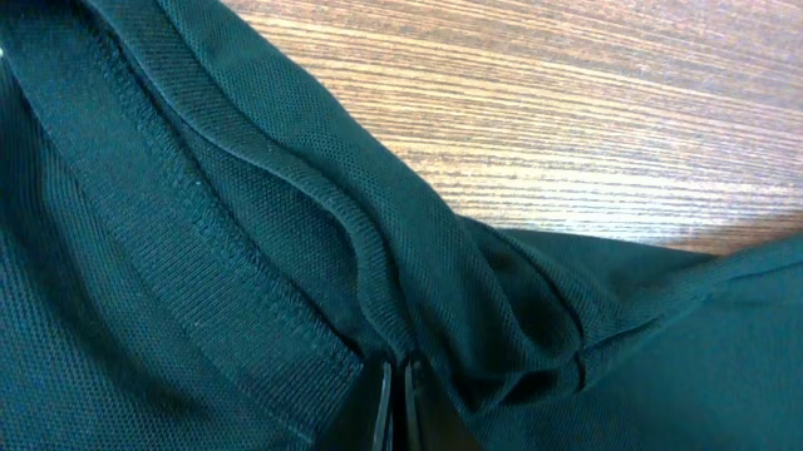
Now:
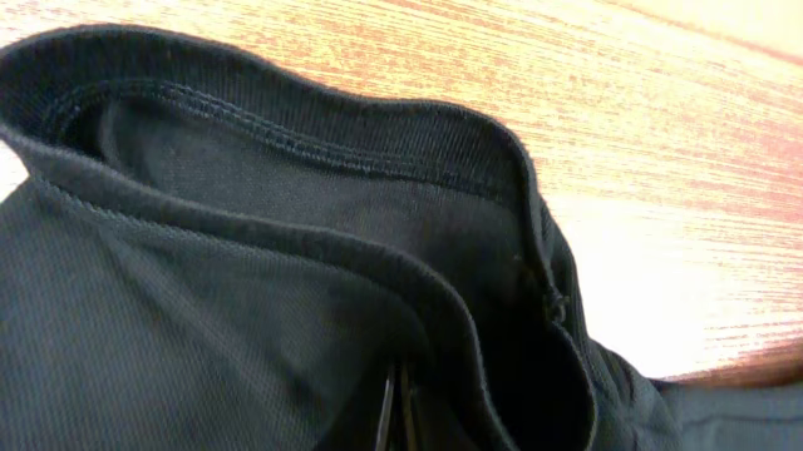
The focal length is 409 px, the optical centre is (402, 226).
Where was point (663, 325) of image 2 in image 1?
[633, 180]
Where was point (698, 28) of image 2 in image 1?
out of view
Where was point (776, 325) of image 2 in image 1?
[754, 196]
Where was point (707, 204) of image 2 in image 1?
[690, 83]
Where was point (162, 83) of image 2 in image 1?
out of view
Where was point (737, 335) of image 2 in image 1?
[711, 199]
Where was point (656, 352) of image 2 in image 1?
[624, 202]
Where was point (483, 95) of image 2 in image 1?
out of view
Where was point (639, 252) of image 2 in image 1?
[613, 116]
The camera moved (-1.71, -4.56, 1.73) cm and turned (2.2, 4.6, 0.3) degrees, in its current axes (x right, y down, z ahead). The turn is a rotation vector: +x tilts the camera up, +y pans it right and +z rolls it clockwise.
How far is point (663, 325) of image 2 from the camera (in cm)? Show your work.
Match in image 1: (633, 180)
Lens distortion: small
Corrected for the turn = (633, 180) rotated by (-2.2, -4.6, -0.3) degrees = (591, 196)
Parallax in y = 196 - 325 = -129 px
Pixels from centre = 196 - 226 = -30 px
Depth = (focal length * move down - pixels from centre * move ahead) / parallax = (409 * (-4.56) - (-30) * 1.73) / (-129) = (-1865.04 - (-51.9)) / (-129) = -1813.14 / (-129) = 14.1 cm
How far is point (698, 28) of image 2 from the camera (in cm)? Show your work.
Match in image 1: out of view, so can't triangulate
Depth by eye: about 19.8 cm
